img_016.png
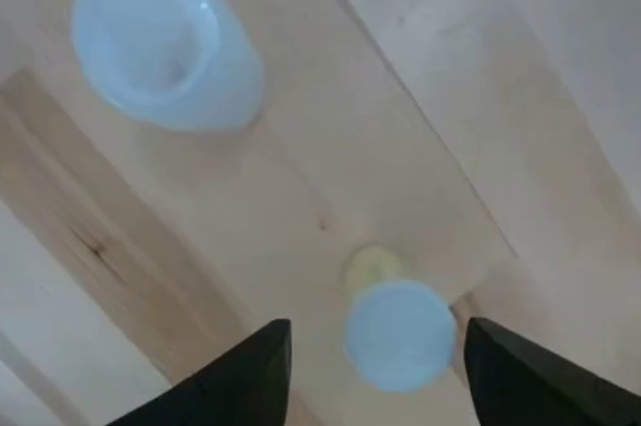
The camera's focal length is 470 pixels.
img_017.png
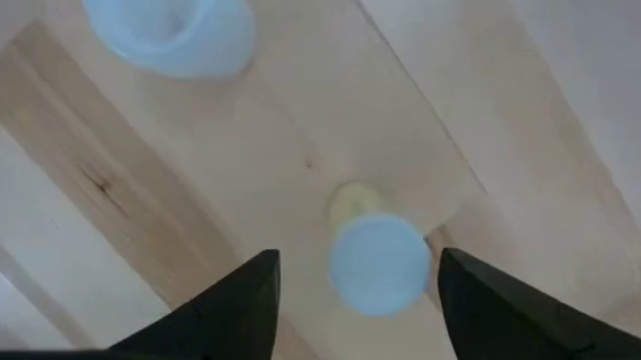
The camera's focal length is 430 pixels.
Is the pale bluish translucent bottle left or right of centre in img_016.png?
left

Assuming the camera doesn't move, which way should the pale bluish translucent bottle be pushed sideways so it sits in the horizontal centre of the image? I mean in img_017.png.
right

